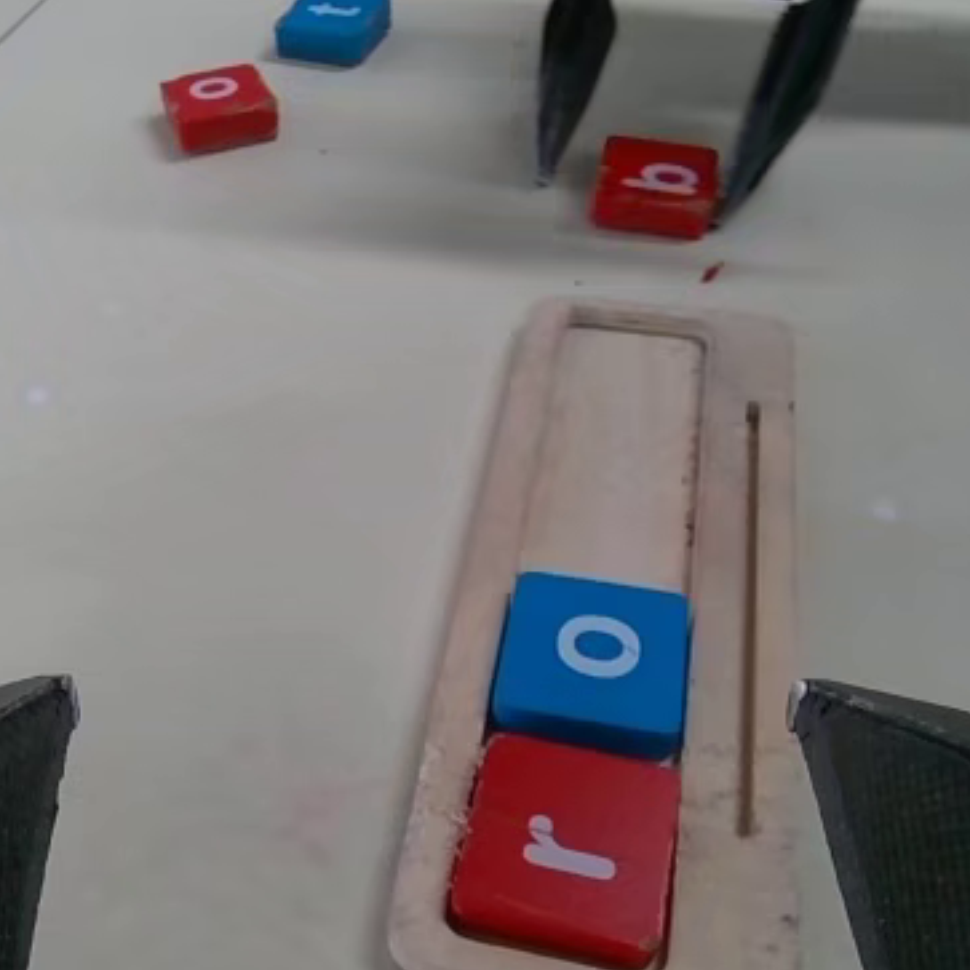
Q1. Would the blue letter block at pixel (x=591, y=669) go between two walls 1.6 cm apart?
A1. nope

